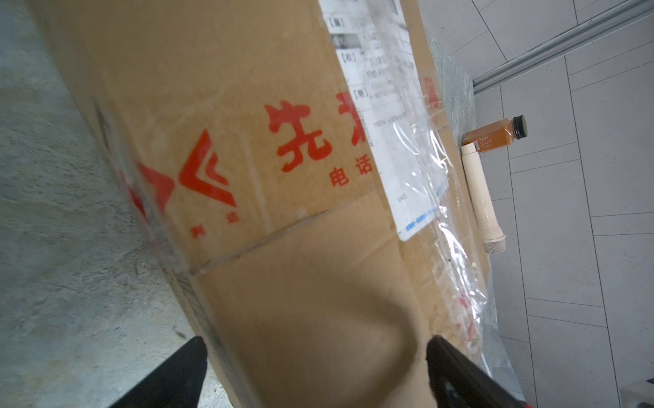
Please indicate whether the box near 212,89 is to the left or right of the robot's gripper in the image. Left.
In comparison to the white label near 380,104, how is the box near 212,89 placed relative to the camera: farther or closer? Closer.
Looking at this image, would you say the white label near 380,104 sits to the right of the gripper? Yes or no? Yes.
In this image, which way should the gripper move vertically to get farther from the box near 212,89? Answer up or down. Down.
